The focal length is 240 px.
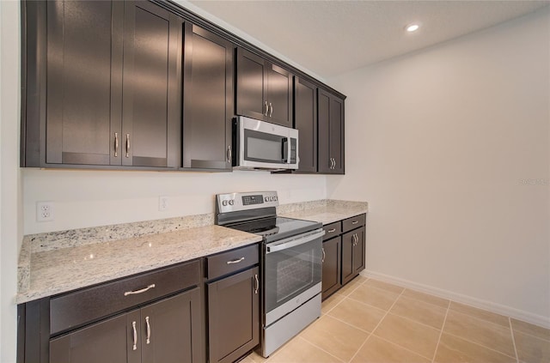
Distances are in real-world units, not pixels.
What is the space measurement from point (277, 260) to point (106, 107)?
1482 mm

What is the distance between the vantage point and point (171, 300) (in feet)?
4.19

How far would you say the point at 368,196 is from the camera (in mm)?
3199

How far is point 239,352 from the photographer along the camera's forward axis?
1.62 metres

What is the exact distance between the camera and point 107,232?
155cm

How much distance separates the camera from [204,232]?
185 centimetres

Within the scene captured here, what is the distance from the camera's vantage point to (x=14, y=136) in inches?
36.1

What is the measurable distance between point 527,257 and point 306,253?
82.0 inches

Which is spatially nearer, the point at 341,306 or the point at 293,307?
the point at 293,307

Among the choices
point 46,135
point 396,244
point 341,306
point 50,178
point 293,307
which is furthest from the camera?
point 396,244

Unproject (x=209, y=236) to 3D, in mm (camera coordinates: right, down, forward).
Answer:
(-480, 401, 1718)

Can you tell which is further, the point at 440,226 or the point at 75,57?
the point at 440,226

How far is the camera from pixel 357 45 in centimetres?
265

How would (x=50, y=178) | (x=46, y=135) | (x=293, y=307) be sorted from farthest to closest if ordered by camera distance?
(x=293, y=307), (x=50, y=178), (x=46, y=135)

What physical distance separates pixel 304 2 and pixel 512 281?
10.5 feet

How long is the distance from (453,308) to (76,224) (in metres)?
3.37

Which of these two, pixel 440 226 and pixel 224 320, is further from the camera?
pixel 440 226

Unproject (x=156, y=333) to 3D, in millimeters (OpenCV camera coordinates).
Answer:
(-618, 795, 1230)

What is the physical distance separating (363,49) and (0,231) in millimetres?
3233

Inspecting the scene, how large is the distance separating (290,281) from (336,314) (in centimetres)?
77

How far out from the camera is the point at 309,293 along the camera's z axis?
212 centimetres

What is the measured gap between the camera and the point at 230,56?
193 cm

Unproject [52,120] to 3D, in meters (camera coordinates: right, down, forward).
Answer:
(-1.07, -0.30, 1.14)
